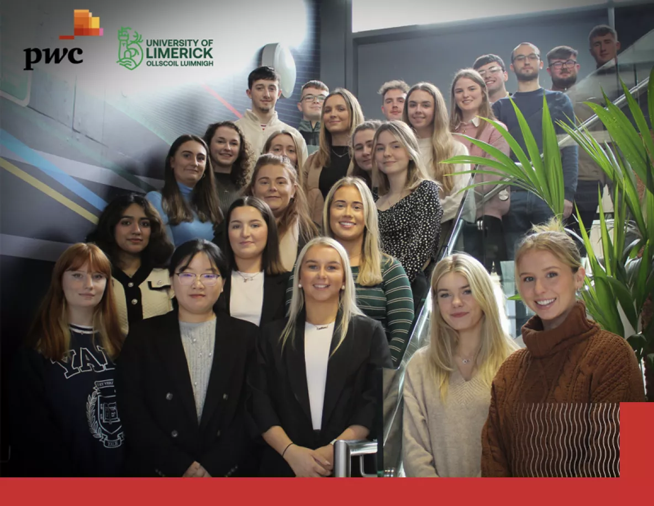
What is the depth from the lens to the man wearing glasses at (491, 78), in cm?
468.8
